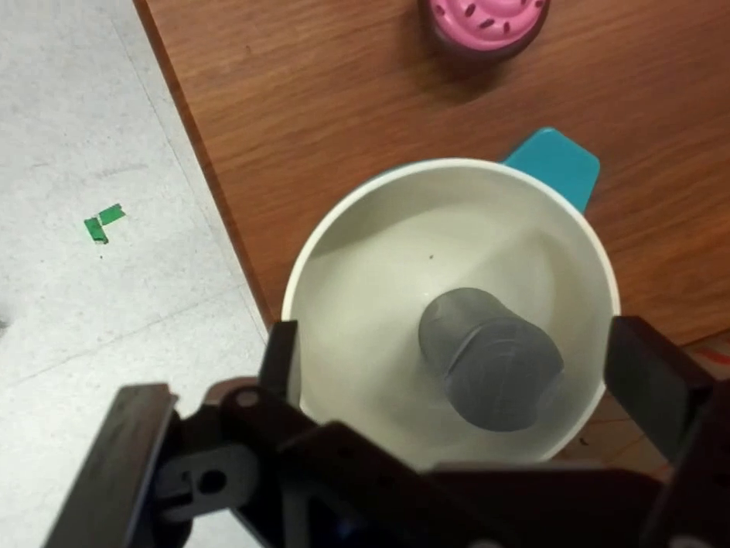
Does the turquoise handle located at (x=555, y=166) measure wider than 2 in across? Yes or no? no
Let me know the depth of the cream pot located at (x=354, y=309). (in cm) It's about 25.6 cm away.
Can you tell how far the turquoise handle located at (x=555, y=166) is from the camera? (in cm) Maybe 20.0 cm.
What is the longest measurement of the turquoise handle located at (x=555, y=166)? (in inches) Probably 1.2 in.
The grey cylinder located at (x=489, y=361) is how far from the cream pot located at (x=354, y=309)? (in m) Looks like 0.075 m.
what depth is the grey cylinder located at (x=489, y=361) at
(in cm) About 20.0 cm from the camera.
